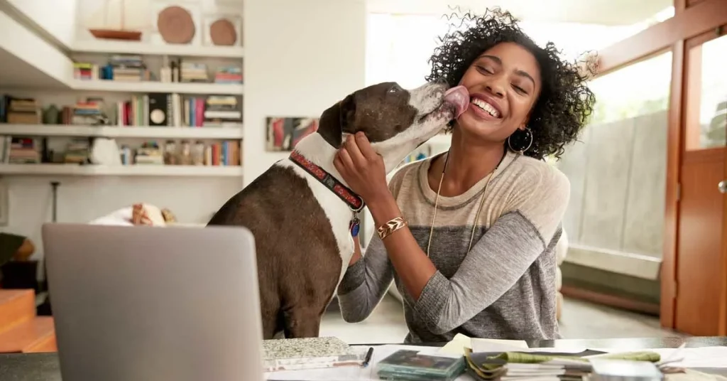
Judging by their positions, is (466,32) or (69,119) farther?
(69,119)

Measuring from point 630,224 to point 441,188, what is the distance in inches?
177

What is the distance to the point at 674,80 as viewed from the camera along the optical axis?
15.0 feet

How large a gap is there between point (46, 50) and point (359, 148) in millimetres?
4798

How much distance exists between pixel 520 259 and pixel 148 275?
936mm

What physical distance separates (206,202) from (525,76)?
16.8 ft

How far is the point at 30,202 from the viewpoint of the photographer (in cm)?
591

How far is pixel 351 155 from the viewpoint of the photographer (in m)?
1.20

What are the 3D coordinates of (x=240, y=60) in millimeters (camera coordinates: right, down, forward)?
(-1315, -1391, 5984)

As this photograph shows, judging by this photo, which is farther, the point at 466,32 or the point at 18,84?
the point at 18,84

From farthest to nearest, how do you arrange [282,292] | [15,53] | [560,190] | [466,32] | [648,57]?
[648,57]
[15,53]
[466,32]
[560,190]
[282,292]

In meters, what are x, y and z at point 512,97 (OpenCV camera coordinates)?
(0.38, -0.24, 1.44)

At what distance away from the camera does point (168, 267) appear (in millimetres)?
579

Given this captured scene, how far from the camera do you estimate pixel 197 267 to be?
22.5 inches

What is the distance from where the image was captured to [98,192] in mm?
5938

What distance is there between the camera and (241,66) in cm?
598

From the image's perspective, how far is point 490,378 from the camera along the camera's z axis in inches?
32.6

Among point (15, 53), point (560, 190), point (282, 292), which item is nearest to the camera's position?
point (282, 292)

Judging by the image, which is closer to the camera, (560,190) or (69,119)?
(560,190)

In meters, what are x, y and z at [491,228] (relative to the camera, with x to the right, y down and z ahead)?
(0.31, 0.09, 1.35)

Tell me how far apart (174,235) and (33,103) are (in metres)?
6.05

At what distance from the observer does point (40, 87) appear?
18.8 feet

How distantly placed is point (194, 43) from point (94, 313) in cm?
574
